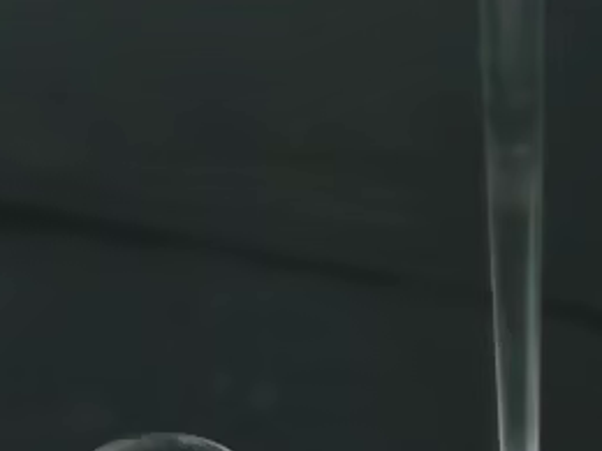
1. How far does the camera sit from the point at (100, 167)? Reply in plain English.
In camera coordinates, the point at (100, 167) has a depth of 0.733m.
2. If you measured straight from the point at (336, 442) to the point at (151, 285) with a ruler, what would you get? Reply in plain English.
In the real scene, the point at (336, 442) and the point at (151, 285) are separated by 0.132m, point to point.
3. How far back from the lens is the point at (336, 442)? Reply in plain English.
The point at (336, 442) appears at a camera distance of 0.579m.
